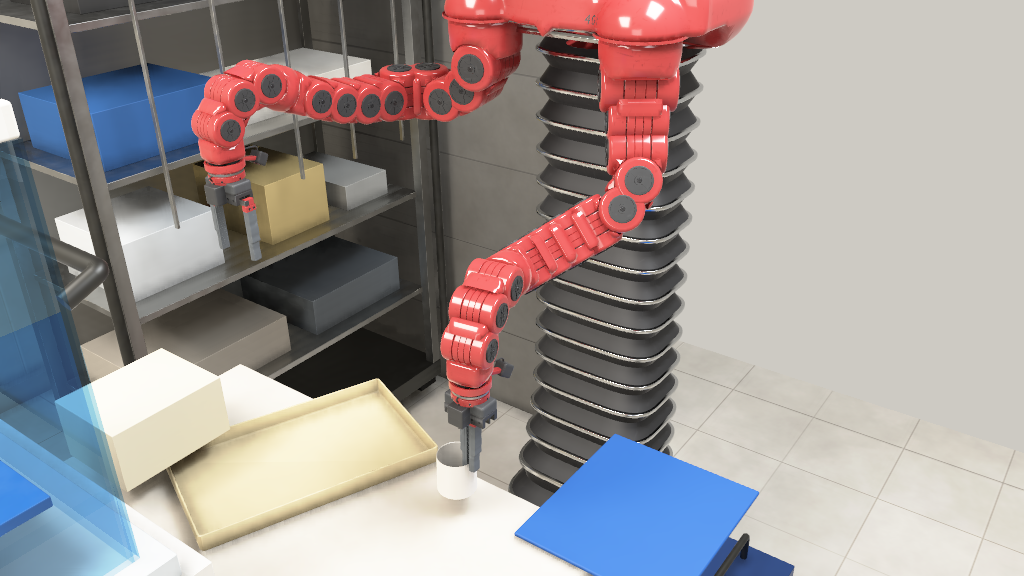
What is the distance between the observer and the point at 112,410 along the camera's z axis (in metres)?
1.550

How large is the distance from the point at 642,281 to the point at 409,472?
2.145 feet

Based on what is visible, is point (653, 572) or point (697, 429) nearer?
point (653, 572)

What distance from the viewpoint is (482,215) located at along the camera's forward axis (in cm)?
291.4

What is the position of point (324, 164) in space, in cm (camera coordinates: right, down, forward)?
(-60.9, -40.1, 289.1)

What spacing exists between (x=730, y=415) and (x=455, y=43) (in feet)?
6.250

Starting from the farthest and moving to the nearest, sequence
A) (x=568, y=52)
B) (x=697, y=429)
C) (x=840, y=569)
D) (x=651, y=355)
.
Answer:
(x=697, y=429)
(x=840, y=569)
(x=651, y=355)
(x=568, y=52)

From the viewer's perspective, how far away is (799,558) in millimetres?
2518

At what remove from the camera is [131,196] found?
244.8cm

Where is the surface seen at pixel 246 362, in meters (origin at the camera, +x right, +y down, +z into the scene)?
(-0.764, 0.214, 2.561)

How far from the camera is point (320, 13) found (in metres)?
2.998

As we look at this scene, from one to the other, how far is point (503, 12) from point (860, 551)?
1.847 m

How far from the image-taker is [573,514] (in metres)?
1.548

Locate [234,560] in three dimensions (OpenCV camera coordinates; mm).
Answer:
(-460, 452, 1476)

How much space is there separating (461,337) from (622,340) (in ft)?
2.352

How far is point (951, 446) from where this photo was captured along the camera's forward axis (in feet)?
9.689

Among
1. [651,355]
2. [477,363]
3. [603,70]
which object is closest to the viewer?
[477,363]

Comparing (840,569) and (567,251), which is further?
(840,569)

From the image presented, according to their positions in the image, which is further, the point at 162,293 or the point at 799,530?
the point at 799,530

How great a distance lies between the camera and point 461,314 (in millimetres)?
1385

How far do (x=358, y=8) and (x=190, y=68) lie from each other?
1.905 ft

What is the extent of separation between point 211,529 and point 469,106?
0.916m

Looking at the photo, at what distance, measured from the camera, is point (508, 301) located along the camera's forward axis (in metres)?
1.407
